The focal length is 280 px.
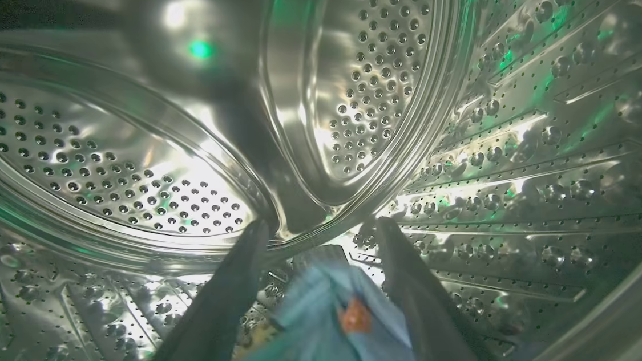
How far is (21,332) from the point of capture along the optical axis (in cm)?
21.2

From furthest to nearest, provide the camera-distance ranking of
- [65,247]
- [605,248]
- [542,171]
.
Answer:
1. [65,247]
2. [542,171]
3. [605,248]

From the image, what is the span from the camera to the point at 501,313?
0.195 metres

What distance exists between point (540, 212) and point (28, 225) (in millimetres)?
463

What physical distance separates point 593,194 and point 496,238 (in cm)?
7.2

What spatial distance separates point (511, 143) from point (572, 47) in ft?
0.257

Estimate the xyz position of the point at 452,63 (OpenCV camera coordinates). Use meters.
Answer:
(0.134, -0.120, 0.279)

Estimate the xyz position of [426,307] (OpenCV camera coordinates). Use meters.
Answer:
(0.026, 0.031, 0.068)

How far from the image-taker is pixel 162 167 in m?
0.310

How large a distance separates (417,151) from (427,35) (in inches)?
4.79

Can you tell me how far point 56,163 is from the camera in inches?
11.05

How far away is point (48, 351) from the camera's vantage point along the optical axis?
21.5 cm

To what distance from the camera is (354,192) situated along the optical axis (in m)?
0.349

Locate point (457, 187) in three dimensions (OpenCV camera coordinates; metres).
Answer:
(0.131, 0.007, 0.266)

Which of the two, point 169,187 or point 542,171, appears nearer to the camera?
point 542,171

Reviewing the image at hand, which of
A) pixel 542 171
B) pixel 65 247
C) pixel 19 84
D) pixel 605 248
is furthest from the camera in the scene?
pixel 65 247

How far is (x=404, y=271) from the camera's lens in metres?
0.078

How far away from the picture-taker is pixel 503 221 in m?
0.219

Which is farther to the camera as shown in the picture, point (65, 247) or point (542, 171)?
point (65, 247)

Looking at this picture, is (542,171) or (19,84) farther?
(19,84)

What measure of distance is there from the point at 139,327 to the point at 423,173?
1.070 feet

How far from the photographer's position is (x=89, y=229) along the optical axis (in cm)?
31.0

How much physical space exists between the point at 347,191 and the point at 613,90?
25.0cm
